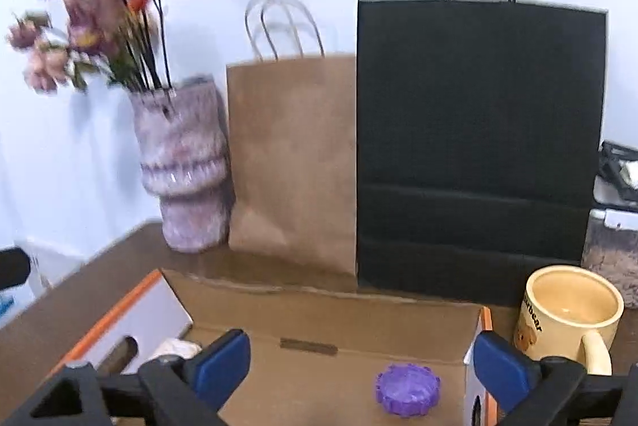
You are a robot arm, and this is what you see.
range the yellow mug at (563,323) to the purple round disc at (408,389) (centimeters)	13.7
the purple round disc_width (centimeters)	5.3
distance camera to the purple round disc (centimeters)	32.6
